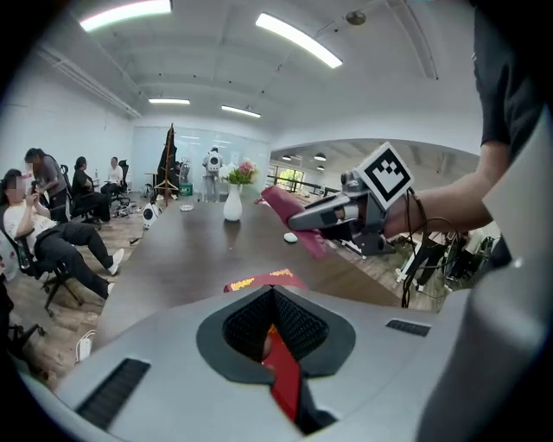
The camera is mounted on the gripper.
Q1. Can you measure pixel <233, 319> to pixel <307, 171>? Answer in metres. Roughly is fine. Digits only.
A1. 5.95

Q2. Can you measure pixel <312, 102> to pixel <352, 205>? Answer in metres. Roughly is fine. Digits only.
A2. 4.26

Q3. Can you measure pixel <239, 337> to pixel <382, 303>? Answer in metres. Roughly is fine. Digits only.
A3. 0.46

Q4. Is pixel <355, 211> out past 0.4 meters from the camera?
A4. No

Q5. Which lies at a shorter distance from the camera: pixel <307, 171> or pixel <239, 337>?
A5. pixel <239, 337>

